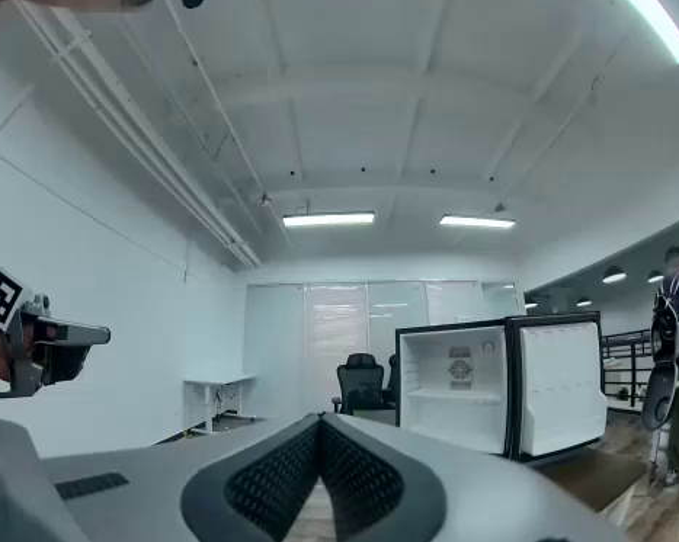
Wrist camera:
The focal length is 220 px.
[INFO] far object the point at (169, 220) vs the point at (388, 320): the point at (388, 320)
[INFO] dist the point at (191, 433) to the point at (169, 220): 9 ft
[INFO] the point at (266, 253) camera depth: 14 ft
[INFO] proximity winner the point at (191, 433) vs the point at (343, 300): the point at (191, 433)
